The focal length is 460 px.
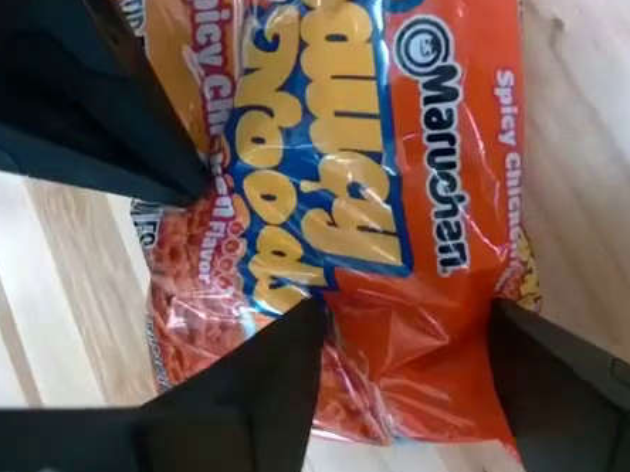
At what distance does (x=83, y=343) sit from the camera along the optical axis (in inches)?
8.07

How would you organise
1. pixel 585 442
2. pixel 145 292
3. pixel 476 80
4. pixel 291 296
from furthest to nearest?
pixel 145 292
pixel 291 296
pixel 476 80
pixel 585 442

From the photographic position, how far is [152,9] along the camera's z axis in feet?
0.36

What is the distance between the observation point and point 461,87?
85mm

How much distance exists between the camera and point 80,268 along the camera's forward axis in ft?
0.67

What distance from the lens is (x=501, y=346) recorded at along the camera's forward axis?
9.0 cm

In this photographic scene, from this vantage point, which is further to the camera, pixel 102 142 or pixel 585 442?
pixel 102 142

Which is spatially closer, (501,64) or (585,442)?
(585,442)

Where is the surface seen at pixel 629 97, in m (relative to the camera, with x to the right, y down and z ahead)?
(0.070, -0.031, 0.095)

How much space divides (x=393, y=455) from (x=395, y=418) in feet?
0.13

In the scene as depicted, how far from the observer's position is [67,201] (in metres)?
0.20

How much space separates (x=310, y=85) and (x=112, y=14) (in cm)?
3.9

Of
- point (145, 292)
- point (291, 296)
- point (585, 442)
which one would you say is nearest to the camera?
point (585, 442)

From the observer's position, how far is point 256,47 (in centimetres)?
10.0

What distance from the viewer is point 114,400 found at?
0.642 ft

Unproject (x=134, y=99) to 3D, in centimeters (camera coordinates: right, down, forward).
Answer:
(-3.7, -2.8, 10.0)

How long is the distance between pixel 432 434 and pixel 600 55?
9.4cm

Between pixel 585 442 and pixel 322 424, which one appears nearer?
pixel 585 442

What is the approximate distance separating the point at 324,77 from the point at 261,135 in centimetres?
1.9

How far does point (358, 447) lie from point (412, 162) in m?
0.09

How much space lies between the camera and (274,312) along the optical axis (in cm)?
10.8

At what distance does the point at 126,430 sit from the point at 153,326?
3.91 inches

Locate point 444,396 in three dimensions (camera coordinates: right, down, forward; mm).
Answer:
(28, 34, 95)
